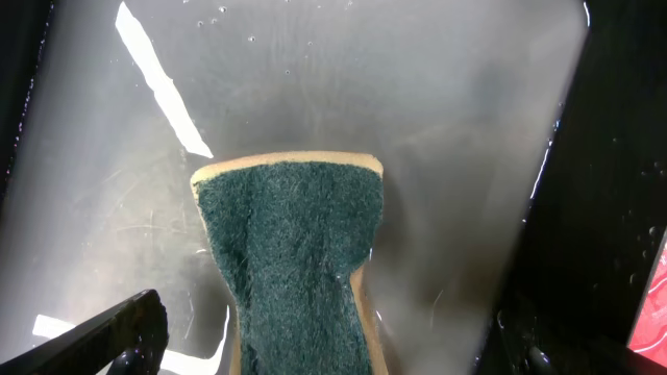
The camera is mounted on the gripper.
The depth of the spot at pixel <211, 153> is 11 centimetres.
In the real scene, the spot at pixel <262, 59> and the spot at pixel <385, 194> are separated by 6 centimetres, point to point.
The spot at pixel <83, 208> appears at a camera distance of 11 centimetres.
